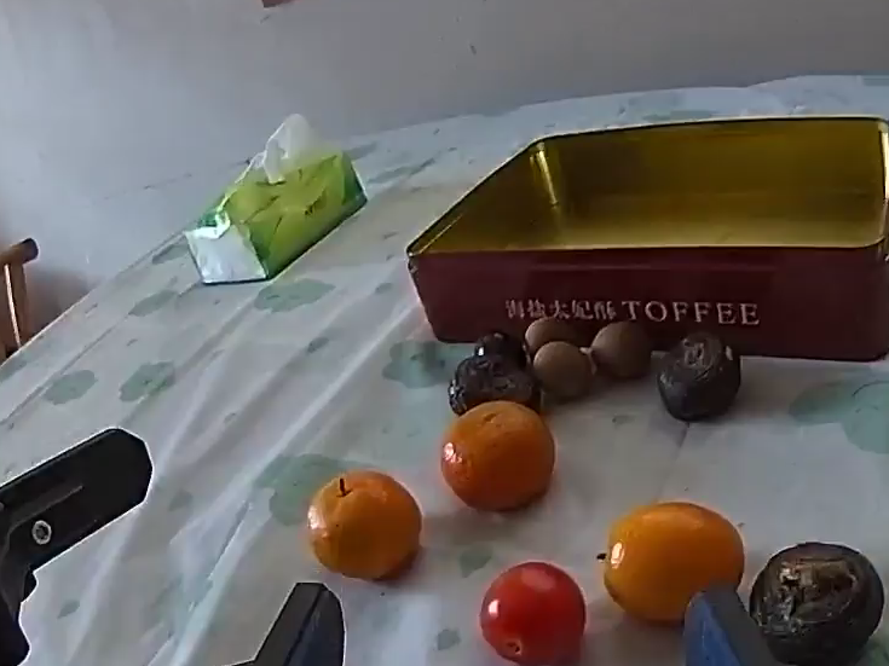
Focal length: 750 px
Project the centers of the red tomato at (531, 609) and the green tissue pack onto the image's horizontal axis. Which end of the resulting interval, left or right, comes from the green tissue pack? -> Left.
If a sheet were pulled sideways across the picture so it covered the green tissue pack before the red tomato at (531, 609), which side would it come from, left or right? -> Left.
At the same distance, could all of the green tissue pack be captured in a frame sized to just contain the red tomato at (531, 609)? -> No.
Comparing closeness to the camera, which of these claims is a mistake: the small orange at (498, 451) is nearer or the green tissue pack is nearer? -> The green tissue pack is nearer.
